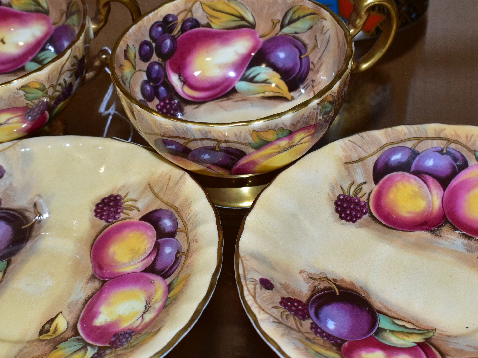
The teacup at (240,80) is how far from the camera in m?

0.424 m

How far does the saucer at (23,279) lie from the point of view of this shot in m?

0.374 m

